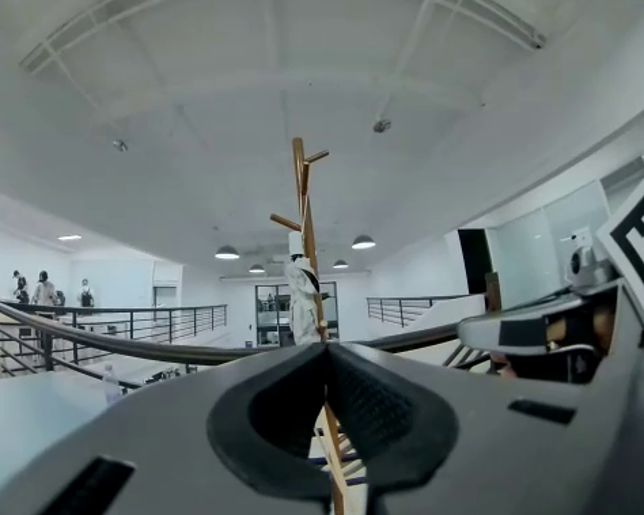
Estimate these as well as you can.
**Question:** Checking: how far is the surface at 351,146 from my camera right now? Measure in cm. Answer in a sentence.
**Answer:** The distance from the camera to the surface at 351,146 is 312.0cm.

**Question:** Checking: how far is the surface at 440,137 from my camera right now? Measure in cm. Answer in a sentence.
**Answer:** The distance from the camera to the surface at 440,137 is 289.2cm.

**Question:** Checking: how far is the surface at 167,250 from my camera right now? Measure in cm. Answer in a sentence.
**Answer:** The distance from the camera to the surface at 167,250 is 403.3cm.

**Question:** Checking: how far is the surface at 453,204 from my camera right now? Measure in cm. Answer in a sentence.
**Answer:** The distance from the camera to the surface at 453,204 is 326.0cm.

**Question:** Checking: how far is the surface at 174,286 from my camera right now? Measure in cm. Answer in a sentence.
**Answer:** The distance from the camera to the surface at 174,286 is 505.9cm.

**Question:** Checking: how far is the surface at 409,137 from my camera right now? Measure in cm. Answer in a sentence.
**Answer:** The distance from the camera to the surface at 409,137 is 294.3cm.

